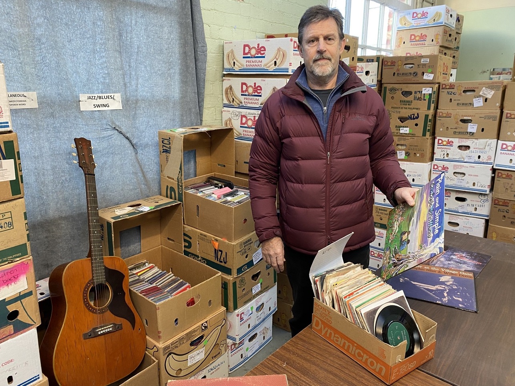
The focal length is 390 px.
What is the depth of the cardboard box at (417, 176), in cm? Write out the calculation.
Endpoints: (399, 163), (431, 163)
Actual size: about 27.7 cm
Size in the image = 431 - 399 = 32 px
Depth = focal length * actual size / size in the image = 390 * 27.7 / 32 = 337.6 cm
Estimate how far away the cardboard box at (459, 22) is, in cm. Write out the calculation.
Endpoints: (460, 14), (458, 33)
Actual size: about 22.1 cm
Size in the image = sqrt((460 - 458)^2 + (33 - 14)^2) = 19 px
Depth = focal length * actual size / size in the image = 390 * 22.1 / 19 = 453.6 cm
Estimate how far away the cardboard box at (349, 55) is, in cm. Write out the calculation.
Endpoints: (357, 37), (352, 70)
Actual size: about 23.8 cm
Size in the image = sqrt((357 - 352)^2 + (70 - 37)^2) = 33 px
Depth = focal length * actual size / size in the image = 390 * 23.8 / 33 = 281.3 cm
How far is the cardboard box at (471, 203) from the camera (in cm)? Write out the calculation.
Endpoints: (444, 201), (491, 206)
Actual size: about 39.5 cm
Size in the image = sqrt((491 - 444)^2 + (206 - 201)^2) = 47 px
Depth = focal length * actual size / size in the image = 390 * 39.5 / 47 = 327.8 cm
